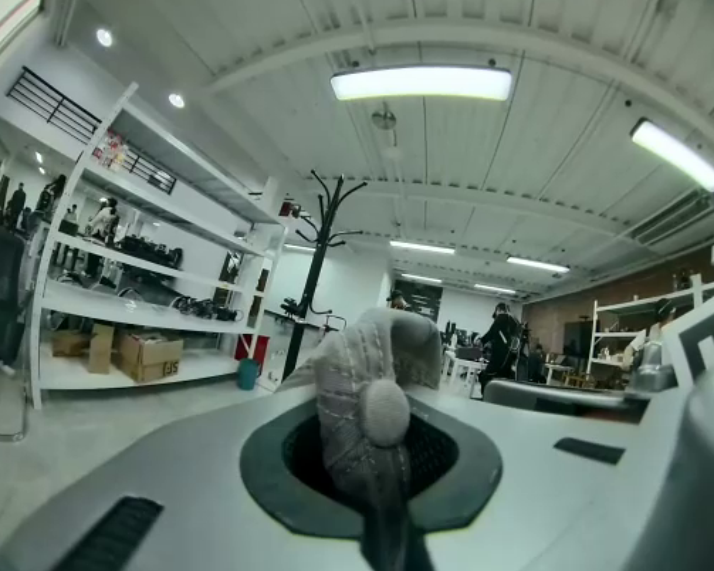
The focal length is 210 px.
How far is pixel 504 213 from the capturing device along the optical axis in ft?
8.267

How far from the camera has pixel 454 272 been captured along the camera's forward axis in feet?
17.427

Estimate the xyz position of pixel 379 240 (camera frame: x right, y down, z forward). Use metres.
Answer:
(0.493, -0.970, 4.558)

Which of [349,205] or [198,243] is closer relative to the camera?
[349,205]

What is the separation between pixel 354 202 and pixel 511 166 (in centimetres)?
232.7

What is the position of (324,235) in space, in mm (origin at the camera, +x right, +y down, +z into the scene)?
(-148, -228, 947)

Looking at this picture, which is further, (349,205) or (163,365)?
(349,205)

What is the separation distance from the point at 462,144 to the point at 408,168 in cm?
70.8

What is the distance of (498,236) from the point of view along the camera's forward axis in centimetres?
316.1

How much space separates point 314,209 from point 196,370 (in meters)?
2.928

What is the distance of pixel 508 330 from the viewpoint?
2090 millimetres

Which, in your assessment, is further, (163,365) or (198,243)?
(198,243)

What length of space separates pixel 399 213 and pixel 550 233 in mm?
2406

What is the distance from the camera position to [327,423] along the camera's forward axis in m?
0.081

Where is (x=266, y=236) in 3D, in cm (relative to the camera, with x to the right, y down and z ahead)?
(-106.5, -57.1, 236.1)

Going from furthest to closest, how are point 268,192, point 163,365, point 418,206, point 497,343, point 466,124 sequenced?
1. point 418,206
2. point 268,192
3. point 497,343
4. point 466,124
5. point 163,365

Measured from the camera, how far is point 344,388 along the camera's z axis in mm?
85

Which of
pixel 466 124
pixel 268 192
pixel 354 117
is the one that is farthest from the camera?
pixel 268 192

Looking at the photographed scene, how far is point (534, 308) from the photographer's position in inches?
199.09

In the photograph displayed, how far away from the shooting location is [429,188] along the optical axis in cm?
242.9

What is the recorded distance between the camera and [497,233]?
3100 millimetres

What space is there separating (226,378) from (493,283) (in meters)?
5.816

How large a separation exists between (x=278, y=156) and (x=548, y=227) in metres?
3.889
